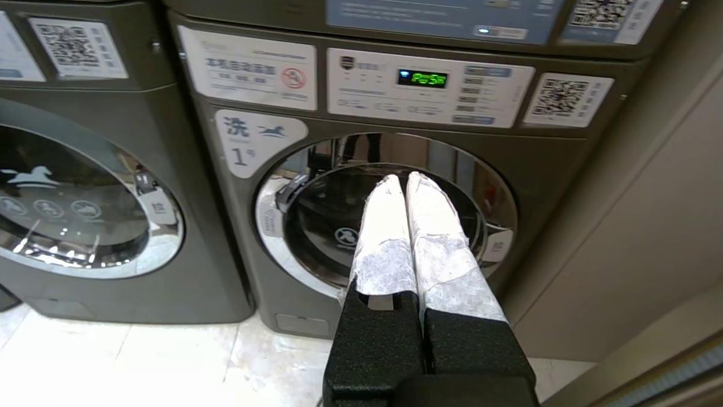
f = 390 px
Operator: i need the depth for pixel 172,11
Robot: Estimated at 52.0cm.
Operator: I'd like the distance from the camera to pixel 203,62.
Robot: That's 55.6cm.
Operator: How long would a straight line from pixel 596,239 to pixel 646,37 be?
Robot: About 40.6cm apart.
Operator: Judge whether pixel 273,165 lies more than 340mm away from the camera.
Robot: yes
